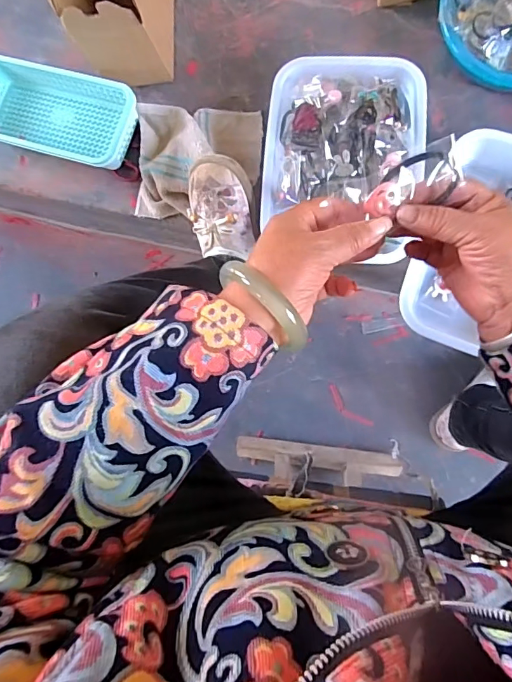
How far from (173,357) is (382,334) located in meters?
0.634

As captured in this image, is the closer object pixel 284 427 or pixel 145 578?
pixel 145 578

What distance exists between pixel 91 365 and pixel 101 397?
1.34 inches

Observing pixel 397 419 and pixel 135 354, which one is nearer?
pixel 135 354

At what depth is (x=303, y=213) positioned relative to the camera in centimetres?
31.0

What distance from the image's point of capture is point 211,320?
0.274 metres

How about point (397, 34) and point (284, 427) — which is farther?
point (284, 427)

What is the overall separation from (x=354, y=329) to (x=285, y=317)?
0.584m

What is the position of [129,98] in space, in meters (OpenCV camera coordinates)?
(-0.189, -0.366, 0.664)

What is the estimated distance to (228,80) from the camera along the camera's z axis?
27.34 inches

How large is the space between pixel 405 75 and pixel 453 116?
0.363 feet

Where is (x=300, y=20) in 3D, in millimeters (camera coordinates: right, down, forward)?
(71, -520, 694)

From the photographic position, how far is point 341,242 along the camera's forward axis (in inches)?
11.56

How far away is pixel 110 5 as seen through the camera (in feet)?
1.774

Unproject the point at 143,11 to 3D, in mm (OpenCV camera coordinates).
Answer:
(-149, -438, 575)

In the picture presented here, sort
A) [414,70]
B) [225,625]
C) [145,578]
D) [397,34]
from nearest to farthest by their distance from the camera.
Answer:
1. [225,625]
2. [145,578]
3. [414,70]
4. [397,34]

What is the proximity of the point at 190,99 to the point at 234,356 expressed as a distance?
59.5 cm

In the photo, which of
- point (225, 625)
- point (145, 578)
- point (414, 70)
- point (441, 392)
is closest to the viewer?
point (225, 625)

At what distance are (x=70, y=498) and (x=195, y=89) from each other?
662 mm

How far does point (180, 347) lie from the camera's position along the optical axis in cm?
27.1

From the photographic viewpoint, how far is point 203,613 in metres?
0.238

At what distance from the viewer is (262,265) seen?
0.281 metres

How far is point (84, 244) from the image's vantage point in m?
0.897
